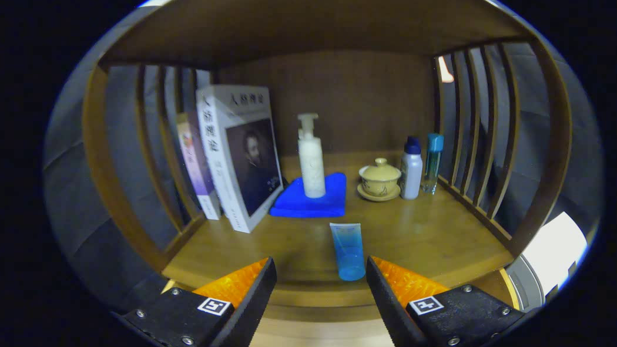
Q1. what's the real distance the blue cloth located at 311,202 to the pump bottle located at 312,158
Options: 4.6 centimeters | 9.4 centimeters
A1. 9.4 centimeters

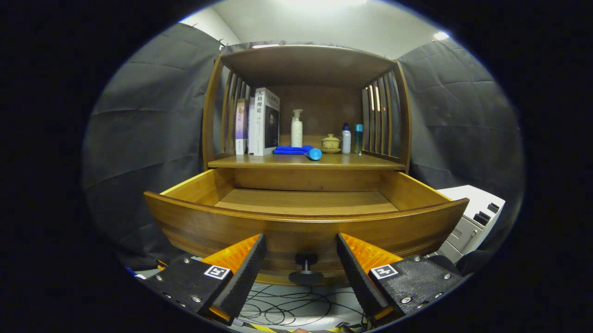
Q2. what's the real distance the slim teal bottle located at 358,137 to the white pump bottle located at 296,130
Options: 18.0 centimeters | 25.8 centimeters
A2. 25.8 centimeters

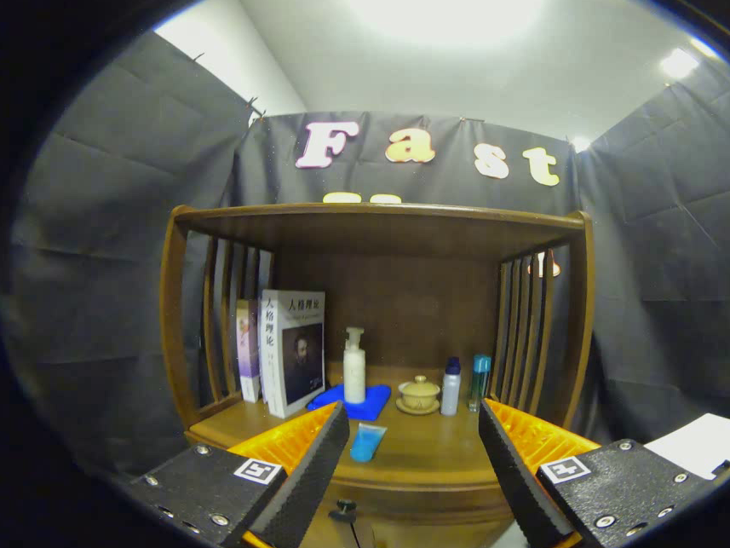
Q3. what's the real distance the saucer located at 417,412 to the countertop located at 430,457
Options: 14.5 centimeters | 26.7 centimeters | 4.3 centimeters | 7.9 centimeters
A3. 14.5 centimeters

